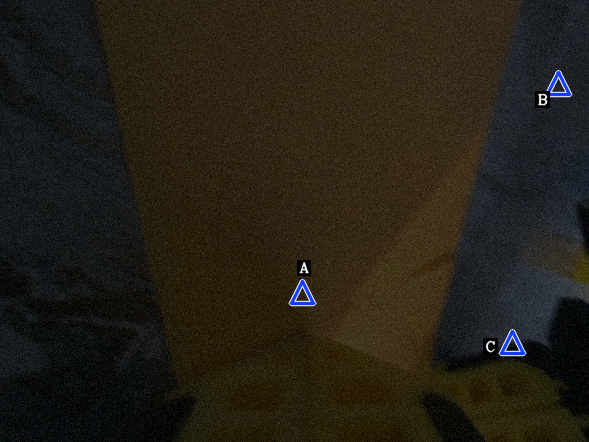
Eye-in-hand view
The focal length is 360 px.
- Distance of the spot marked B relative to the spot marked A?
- 15.3 cm
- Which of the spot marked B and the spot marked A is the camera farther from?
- the spot marked B
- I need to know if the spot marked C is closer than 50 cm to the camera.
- yes
